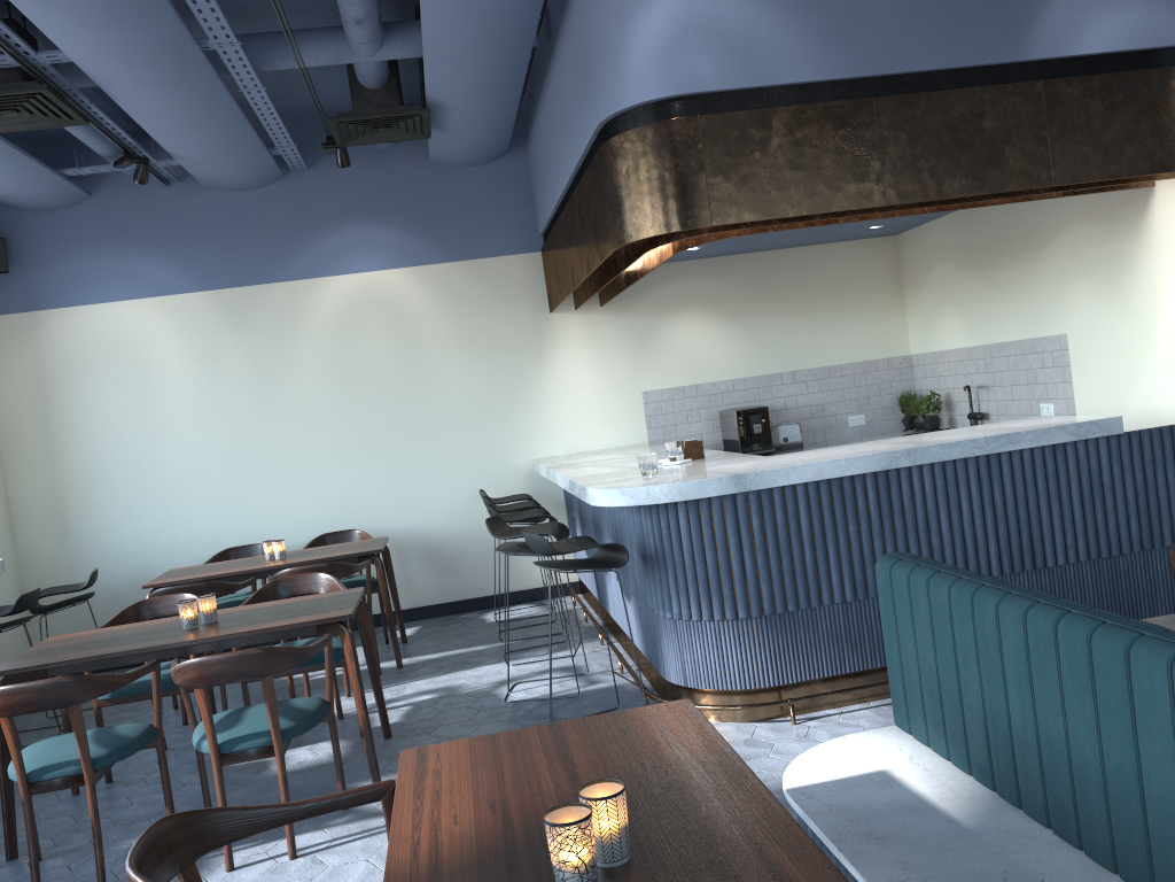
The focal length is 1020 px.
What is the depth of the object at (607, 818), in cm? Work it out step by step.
Endpoints: (599, 780), (619, 865)
Physical size ~ 14.4 cm
Size in pixels = sqrt((619 - 599)**2 + (865 - 780)**2) = 87 px
Depth = focal length * physical size / size in pixels = 1020 * 14.4 / 87 = 168.8 cm
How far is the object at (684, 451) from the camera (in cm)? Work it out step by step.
Endpoints: (666, 453), (703, 449)
Physical size ~ 20.2 cm
Size in pixels = sqrt((703 - 666)**2 + (453 - 449)**2) = 37 px
Depth = focal length * physical size / size in pixels = 1020 * 20.2 / 37 = 556.9 cm
